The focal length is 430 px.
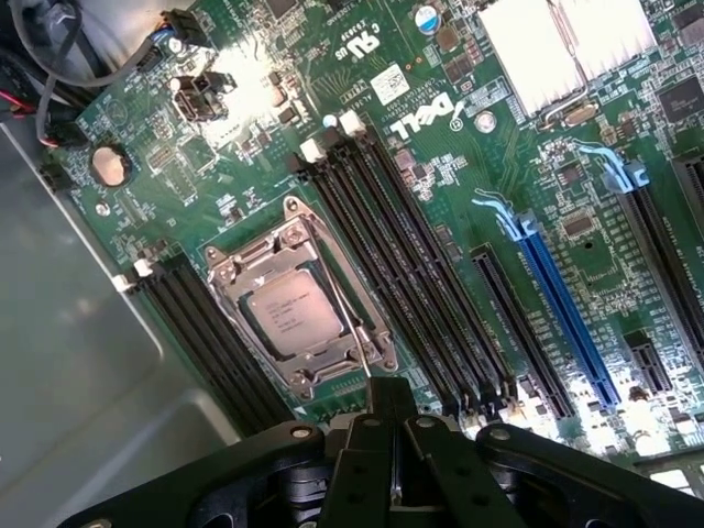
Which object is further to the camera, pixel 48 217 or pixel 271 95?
pixel 48 217

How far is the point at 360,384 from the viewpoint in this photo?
232 mm

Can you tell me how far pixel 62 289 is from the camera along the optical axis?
8.69 inches

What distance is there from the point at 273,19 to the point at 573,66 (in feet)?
0.390

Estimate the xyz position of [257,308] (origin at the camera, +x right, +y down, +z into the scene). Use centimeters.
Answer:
(-4.8, 2.0, 22.4)

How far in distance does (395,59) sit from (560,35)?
0.196 ft

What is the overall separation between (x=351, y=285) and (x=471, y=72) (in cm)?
10.6

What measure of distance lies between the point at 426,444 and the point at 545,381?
0.397 ft

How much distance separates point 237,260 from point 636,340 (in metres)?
0.185

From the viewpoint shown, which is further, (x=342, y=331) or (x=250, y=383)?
(x=250, y=383)

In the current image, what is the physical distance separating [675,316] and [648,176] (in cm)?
6.0

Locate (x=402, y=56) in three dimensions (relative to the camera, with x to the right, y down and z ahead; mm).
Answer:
(20, -84, 171)

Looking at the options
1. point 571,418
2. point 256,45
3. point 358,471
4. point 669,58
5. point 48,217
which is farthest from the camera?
point 48,217

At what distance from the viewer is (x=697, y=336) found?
0.574ft

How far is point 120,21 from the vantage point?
0.212 meters

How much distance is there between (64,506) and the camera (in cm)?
18.4

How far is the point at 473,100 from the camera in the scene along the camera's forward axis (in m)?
0.170

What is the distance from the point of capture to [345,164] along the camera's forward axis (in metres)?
0.191

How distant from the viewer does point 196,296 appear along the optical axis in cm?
23.9

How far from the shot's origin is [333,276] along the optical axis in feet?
0.686

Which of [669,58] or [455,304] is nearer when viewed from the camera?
[669,58]

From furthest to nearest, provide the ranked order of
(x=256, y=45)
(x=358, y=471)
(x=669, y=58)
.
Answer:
(x=256, y=45)
(x=669, y=58)
(x=358, y=471)

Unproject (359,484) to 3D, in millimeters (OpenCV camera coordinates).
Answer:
(1, 40, 80)
